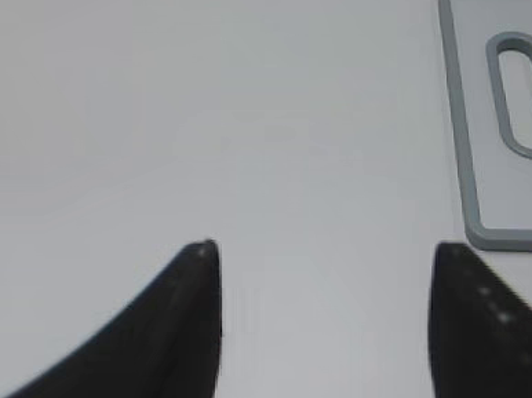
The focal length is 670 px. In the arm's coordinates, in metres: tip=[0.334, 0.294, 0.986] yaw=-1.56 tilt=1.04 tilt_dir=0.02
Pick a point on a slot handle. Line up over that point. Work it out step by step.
Slot handle: at (527, 92)
Where the gripper would land: below the image
Error right in the image ≈ 0.140 m
Error up in the image ≈ 0.250 m
Image right, in the arm's axes = (cos(yaw), sin(yaw)) = (cos(-1.56), sin(-1.56)) = (0.011, -1.000)
Image up, in the arm's axes = (-sin(yaw), cos(yaw)) = (1.000, 0.011)
Move = error right * image right + error up * image up = 0.140 * (0.011, -1.000) + 0.250 * (1.000, 0.011) = (0.252, -0.137) m
New position = tip + move = (0.334, 0.294) + (0.252, -0.137) = (0.586, 0.157) m
Length of the move = sqrt(0.252^2 + (-0.137)^2) = 0.287 m
Lined up before moving (within 0.02 m)? 0.287 >= 0.02, so no
